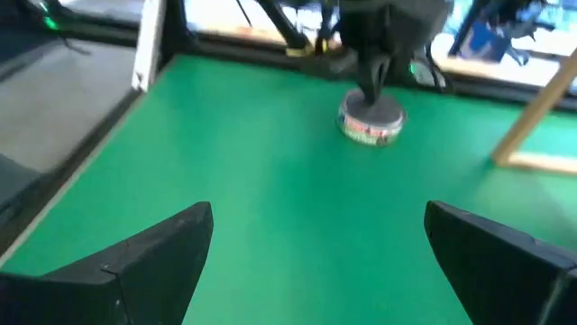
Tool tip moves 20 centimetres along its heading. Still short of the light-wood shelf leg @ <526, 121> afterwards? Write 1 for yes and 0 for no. 1
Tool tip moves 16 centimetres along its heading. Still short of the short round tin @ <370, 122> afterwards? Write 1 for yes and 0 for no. 1
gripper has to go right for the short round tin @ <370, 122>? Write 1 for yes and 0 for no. 1
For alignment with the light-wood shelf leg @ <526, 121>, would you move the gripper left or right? Right.
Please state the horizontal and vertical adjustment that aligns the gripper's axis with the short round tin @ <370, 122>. Right by 8.6 centimetres, then down by 2.4 centimetres.
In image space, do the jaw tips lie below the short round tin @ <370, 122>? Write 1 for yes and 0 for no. 1.
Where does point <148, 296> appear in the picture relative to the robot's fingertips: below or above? Below.
